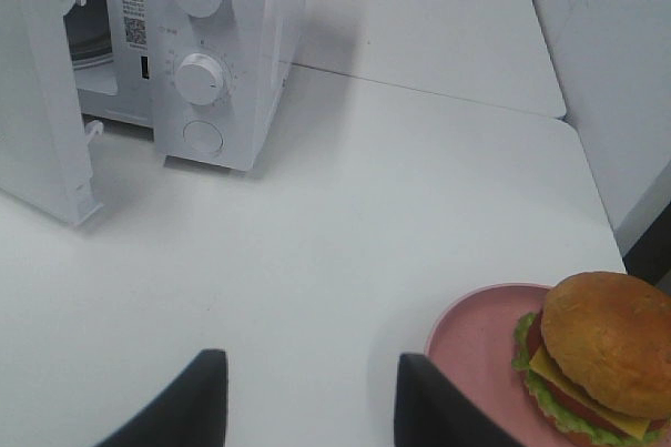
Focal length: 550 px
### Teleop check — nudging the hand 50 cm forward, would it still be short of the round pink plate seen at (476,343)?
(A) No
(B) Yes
A

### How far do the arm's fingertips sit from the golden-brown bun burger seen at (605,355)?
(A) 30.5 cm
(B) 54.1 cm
A

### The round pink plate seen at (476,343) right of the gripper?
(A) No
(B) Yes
B

